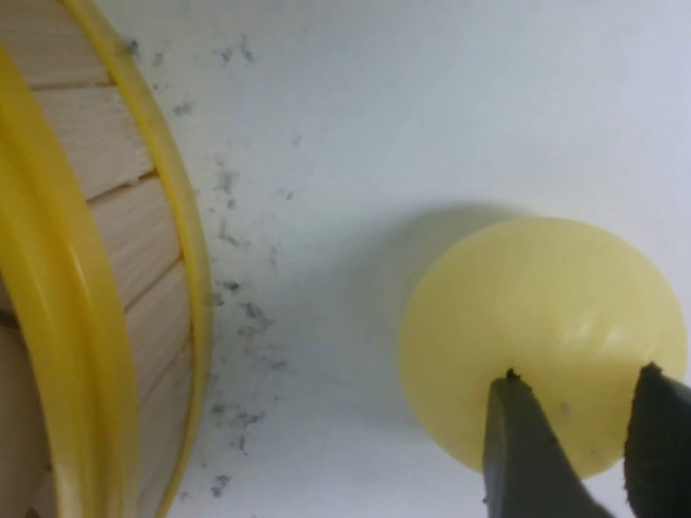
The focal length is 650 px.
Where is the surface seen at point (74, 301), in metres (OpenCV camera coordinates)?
(-0.040, 0.006, 0.095)

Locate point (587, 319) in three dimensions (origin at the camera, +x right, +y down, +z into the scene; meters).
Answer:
(0.042, 0.011, 0.116)

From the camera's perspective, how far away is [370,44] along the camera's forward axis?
0.143m

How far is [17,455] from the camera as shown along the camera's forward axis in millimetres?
115

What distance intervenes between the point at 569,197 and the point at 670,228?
23 millimetres

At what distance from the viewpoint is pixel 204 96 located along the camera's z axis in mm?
148

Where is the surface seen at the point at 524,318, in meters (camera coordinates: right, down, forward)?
(0.032, 0.011, 0.118)

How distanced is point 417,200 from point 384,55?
3.2 centimetres

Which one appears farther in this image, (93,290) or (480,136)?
(480,136)

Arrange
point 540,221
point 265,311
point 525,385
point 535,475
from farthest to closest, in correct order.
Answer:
point 265,311 > point 540,221 > point 525,385 > point 535,475

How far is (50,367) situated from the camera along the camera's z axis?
9.2 cm

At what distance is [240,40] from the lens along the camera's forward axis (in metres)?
0.145

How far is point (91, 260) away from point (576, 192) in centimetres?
10.3

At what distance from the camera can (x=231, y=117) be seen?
5.84 inches

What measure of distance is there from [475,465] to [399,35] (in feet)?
0.300

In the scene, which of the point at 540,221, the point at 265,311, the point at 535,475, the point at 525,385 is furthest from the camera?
the point at 265,311

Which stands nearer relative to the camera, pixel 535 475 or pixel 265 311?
pixel 535 475

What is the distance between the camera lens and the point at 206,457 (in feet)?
0.550

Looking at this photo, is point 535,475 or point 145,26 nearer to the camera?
point 535,475

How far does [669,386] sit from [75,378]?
9.0 centimetres

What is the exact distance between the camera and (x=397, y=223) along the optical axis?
15.1cm

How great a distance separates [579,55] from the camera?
140 mm

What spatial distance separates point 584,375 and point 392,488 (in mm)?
68
